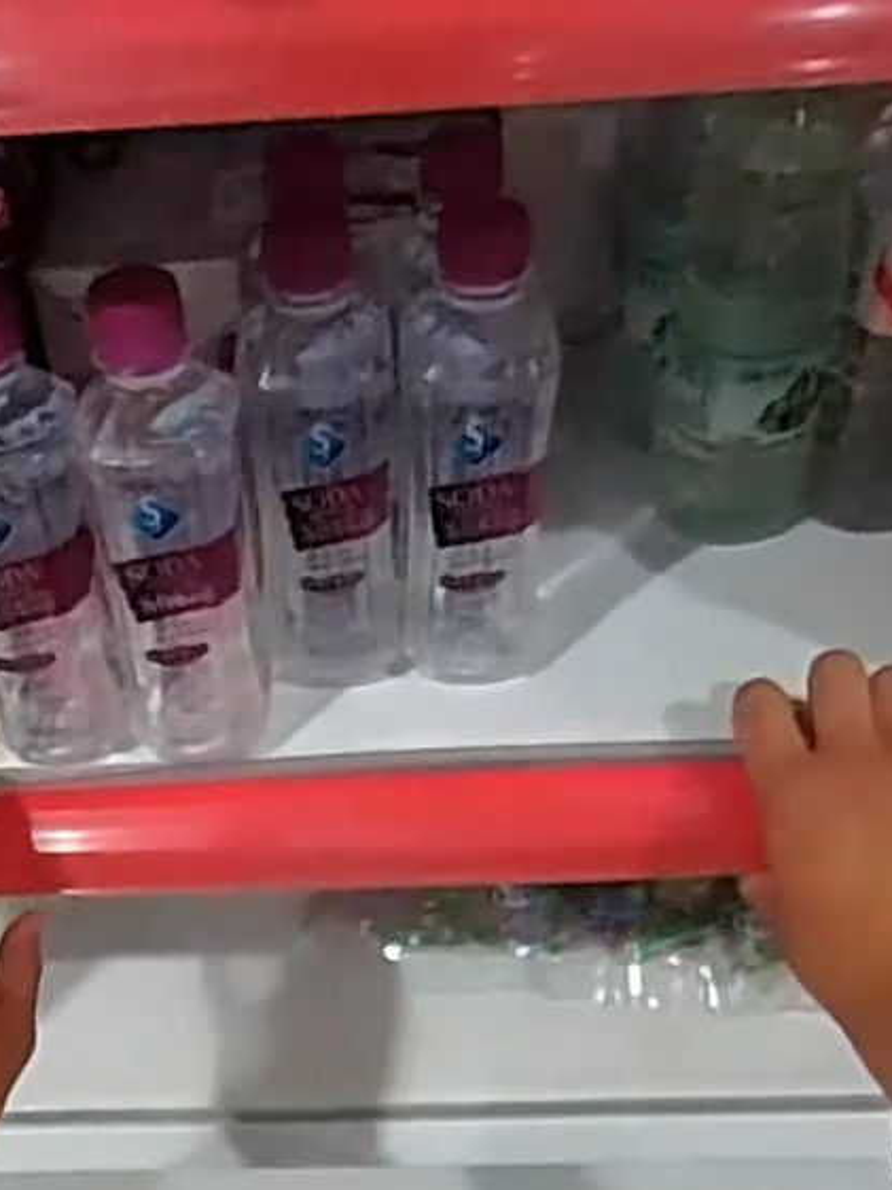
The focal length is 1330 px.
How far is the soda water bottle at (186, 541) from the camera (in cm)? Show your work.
Opposite edges: (141, 264), (199, 760)
Physical size ≈ 18.1 cm
Size in the image = √((199 − 141)² + (760 − 264)²) = 499 px
Depth = focal length × physical size / size in the image = 1330 × 18.1 / 499 = 48.2 cm
